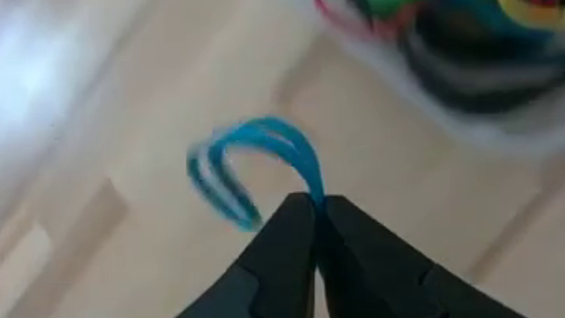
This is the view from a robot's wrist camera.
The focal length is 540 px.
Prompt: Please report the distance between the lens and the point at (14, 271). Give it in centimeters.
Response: 31.7

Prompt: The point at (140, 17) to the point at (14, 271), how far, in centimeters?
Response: 16.9

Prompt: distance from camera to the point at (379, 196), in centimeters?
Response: 23.0

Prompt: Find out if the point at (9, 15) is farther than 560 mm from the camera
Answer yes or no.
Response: no

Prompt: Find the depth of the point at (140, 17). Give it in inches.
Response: 11.4

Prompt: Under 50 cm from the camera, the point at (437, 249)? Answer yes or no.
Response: yes

